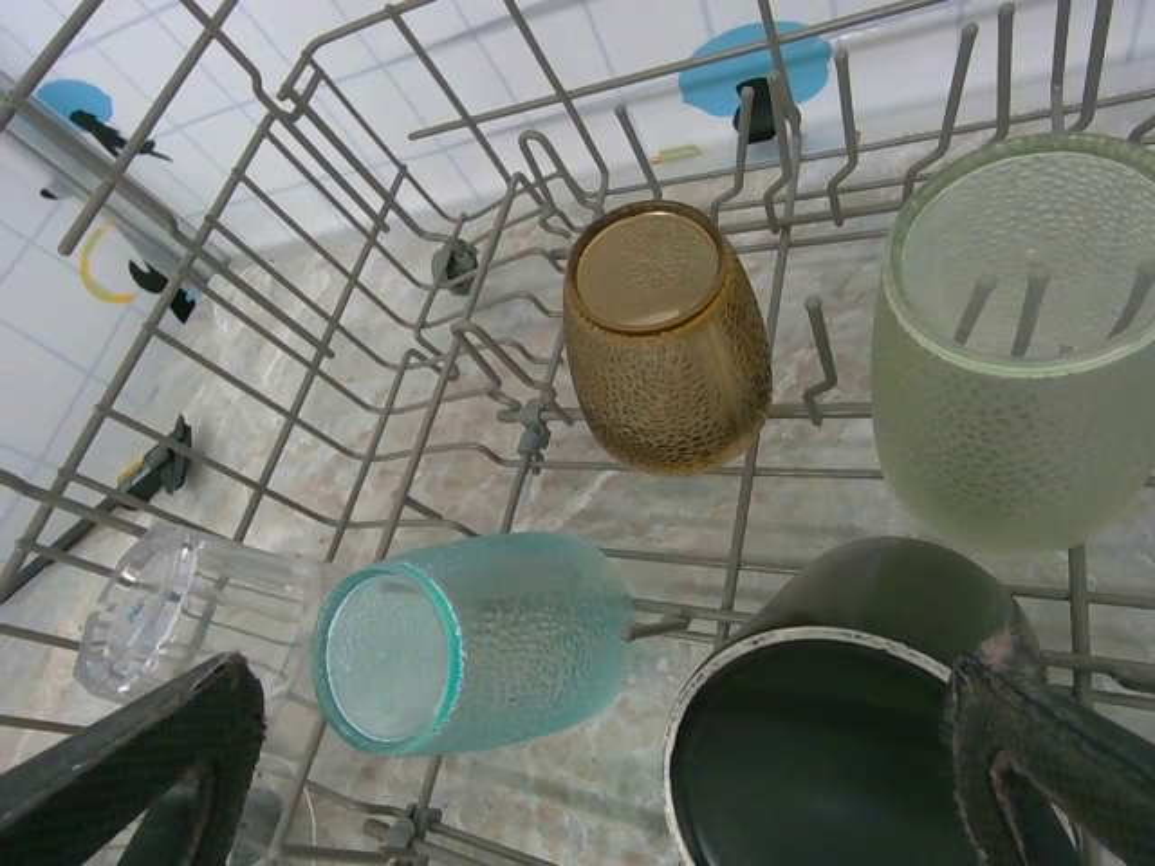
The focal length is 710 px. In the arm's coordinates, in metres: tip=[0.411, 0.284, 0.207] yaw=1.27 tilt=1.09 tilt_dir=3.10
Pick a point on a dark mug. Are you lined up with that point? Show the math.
Dark mug: pixel (807, 756)
Going straight down, the gripper lands at: (753, 767)
Offset right in the image ≈ 0.011 m
Offset up in the image ≈ 0.000 m
Image right, in the arm's axes = (cos(yaw), sin(yaw)) = (cos(1.27), sin(1.27)) = (0.296, 0.955)
Image up, in the arm's axes = (-sin(yaw), cos(yaw)) = (-0.955, 0.296)
Move = offset right × image right + offset up × image up = 0.011 × (0.296, 0.955) + 0.000 × (-0.955, 0.296) = (0.003, 0.011) m
Target = tip + move = (0.411, 0.284) + (0.003, 0.011) = (0.414, 0.295) m
Distance to move = √(0.003² + 0.011²) = 0.011 m
Lined up (within 0.02 m)? 0.011 < 0.02, so yes
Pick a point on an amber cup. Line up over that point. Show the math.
Amber cup: pixel (668, 350)
Going straight down, the gripper lands at: (753, 767)
Offset right in the image ≈ -0.008 m
Offset up in the image ≈ 0.107 m
Image right, in the arm's axes = (cos(yaw), sin(yaw)) = (cos(1.27), sin(1.27)) = (0.296, 0.955)
Image up, in the arm's axes = (-sin(yaw), cos(yaw)) = (-0.955, 0.296)
Move = offset right × image right + offset up × image up = -0.008 × (0.296, 0.955) + 0.107 × (-0.955, 0.296) = (-0.105, 0.024) m
Target = tip + move = (0.411, 0.284) + (-0.105, 0.024) = (0.306, 0.308) m
Distance to move = √((-0.105)² + 0.024²) = 0.108 m
Lined up before moving (within 0.02 m)? 0.108 ≥ 0.02, so no
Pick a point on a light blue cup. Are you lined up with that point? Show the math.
Light blue cup: pixel (466, 644)
Going straight down, the gripper lands at: (753, 767)
Offset right in the image ≈ -0.074 m
Offset up in the image ≈ 0.034 m
Image right, in the arm's axes = (cos(yaw), sin(yaw)) = (cos(1.27), sin(1.27)) = (0.296, 0.955)
Image up, in the arm's axes = (-sin(yaw), cos(yaw)) = (-0.955, 0.296)
Move = offset right × image right + offset up × image up = -0.074 × (0.296, 0.955) + 0.034 × (-0.955, 0.296) = (-0.054, -0.061) m
Target = tip + move = (0.411, 0.284) + (-0.054, -0.061) = (0.357, 0.223) m
Distance to move = √((-0.054)² + (-0.061)²) = 0.081 m
Lined up (within 0.02 m)? 0.081 ≥ 0.02, so no
